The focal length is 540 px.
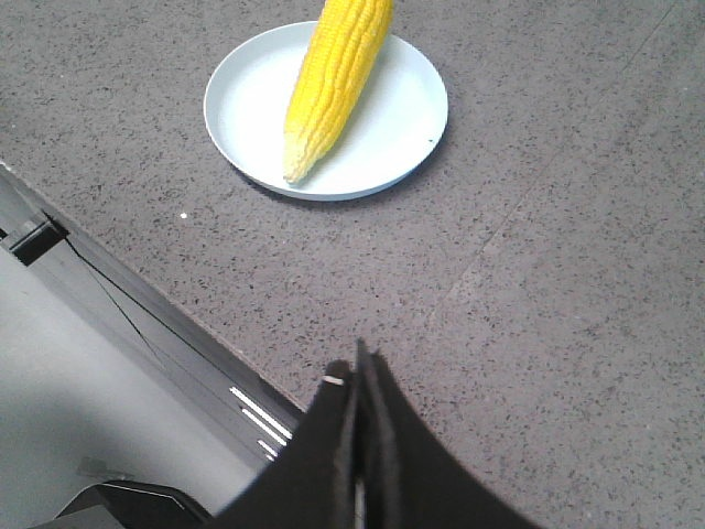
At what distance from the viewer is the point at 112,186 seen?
1.275 feet

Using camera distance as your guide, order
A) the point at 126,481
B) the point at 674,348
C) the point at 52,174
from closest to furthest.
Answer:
the point at 674,348, the point at 52,174, the point at 126,481

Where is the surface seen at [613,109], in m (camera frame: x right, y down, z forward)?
(0.214, -0.115, 0.443)

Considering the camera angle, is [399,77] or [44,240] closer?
[399,77]

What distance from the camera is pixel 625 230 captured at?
1.247 feet

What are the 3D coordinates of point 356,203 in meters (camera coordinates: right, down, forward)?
(0.005, -0.035, 0.386)

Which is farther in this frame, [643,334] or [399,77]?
[399,77]

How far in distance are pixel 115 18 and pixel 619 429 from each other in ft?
1.66

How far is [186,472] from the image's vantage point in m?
1.06

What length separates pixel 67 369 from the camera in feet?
3.83

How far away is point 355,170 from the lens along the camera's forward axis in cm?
39.6

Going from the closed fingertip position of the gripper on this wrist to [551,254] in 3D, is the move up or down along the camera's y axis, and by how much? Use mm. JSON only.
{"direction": "up", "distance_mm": 30}

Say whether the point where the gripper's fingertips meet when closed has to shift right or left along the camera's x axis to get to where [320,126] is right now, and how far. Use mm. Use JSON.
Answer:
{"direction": "left", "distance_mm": 23}

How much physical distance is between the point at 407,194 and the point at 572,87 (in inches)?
7.28

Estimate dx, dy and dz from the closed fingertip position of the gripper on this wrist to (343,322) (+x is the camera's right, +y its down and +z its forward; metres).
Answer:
(-0.007, 0.012, 0.221)

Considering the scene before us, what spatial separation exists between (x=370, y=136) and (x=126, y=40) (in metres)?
0.24

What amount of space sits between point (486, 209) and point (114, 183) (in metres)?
0.27

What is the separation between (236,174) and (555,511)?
293 millimetres

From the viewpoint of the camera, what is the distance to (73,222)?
372 mm

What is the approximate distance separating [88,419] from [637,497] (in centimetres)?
109.2

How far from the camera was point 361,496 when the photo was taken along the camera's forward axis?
0.10 meters

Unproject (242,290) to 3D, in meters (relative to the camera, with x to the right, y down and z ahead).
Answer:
(-0.068, 0.025, 0.348)

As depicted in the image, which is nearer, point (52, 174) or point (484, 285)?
point (484, 285)

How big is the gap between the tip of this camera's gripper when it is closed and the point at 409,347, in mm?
218

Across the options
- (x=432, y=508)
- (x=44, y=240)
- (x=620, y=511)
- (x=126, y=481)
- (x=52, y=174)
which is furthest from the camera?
(x=126, y=481)

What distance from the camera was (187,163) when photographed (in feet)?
1.32

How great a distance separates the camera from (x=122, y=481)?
104.5 cm
